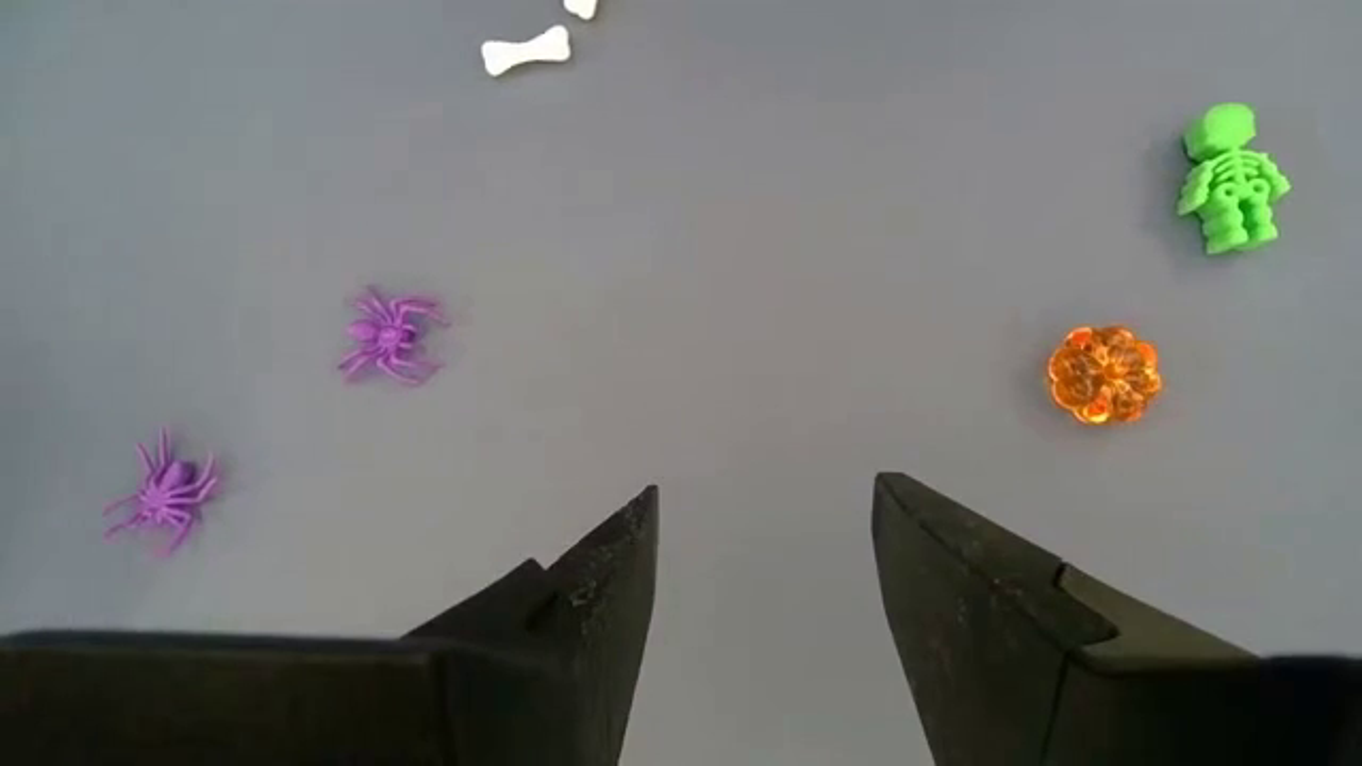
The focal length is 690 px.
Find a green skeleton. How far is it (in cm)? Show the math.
Location: (1237, 184)
Opposite edges: (1194, 122), (1258, 245)
Span in pixels = √((1258 - 1194)² + (245 - 122)²) = 139 px
Physical span ≈ 3.3 cm
Distance from the camera = focal length × physical span / span in pixels = 690 × 3.3 / 139 = 16.4 cm
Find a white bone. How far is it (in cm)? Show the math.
Location: (545, 50)
Opposite edges: (483, 60), (569, 41)
Span in pixels = √((569 - 483)² + (60 - 41)²) = 88 px
Physical span ≈ 2.5 cm
Distance from the camera = focal length × physical span / span in pixels = 690 × 2.5 / 88 = 19.6 cm
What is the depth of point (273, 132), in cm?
20.3
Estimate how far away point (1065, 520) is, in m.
0.162
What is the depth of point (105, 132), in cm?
21.0
